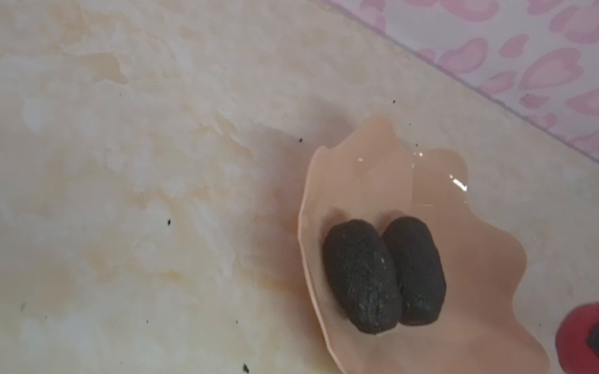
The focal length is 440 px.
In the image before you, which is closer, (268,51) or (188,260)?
(188,260)

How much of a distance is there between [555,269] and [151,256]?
1.731 ft

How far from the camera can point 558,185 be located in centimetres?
72.6

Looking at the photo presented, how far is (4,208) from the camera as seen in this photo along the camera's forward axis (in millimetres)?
247

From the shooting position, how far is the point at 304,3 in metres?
0.540

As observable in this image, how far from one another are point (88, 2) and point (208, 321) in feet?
0.884

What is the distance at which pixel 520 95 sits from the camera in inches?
30.04

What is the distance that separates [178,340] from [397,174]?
0.840 ft

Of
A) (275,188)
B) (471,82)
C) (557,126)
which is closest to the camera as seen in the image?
(275,188)

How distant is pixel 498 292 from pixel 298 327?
0.199 meters

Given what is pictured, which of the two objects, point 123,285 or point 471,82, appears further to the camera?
point 471,82

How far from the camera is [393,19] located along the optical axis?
64.0 centimetres

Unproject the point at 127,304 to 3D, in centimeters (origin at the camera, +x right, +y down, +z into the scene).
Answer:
(-11.6, 7.4, 27.4)

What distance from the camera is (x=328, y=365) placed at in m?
0.358

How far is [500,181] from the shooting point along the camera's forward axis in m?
0.637

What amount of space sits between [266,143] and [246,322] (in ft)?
0.521

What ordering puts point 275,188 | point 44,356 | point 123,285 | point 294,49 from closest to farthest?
point 44,356
point 123,285
point 275,188
point 294,49

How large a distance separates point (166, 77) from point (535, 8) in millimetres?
489

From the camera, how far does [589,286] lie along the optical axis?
0.660m

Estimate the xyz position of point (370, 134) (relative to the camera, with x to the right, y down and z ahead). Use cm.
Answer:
(5.5, -4.1, 40.9)

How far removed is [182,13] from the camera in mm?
415

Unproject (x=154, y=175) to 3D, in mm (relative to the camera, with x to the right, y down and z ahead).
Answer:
(-114, -8, 327)

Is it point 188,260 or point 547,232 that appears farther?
point 547,232
